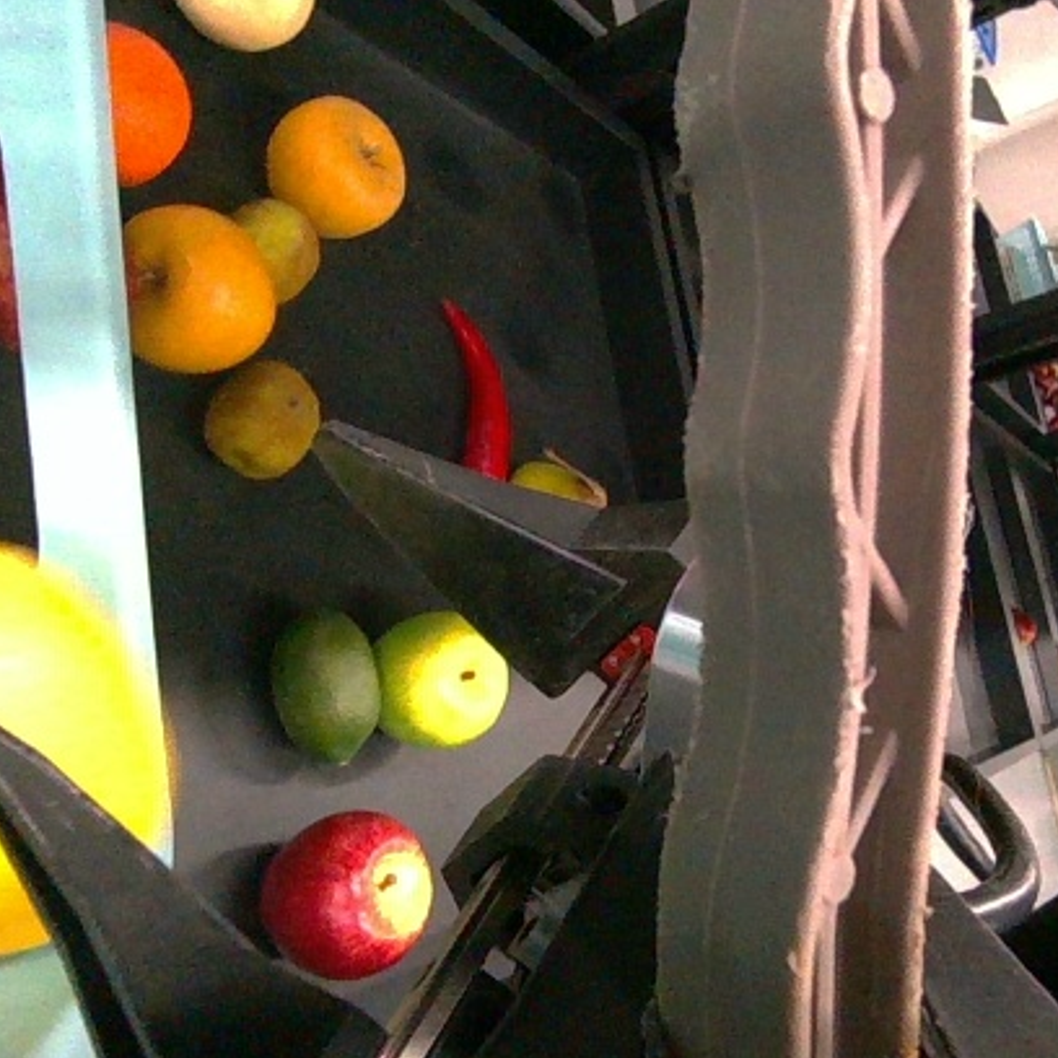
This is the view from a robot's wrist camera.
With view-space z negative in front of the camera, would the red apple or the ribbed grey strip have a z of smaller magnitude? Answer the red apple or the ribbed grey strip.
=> the ribbed grey strip
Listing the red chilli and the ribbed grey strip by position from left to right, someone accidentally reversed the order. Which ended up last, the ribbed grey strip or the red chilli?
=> the red chilli
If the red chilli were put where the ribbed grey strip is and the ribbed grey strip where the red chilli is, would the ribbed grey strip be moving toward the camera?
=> no
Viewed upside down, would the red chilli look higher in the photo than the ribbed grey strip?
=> no
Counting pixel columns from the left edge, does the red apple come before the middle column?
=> yes
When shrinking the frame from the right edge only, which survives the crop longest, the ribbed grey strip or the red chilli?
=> the red chilli
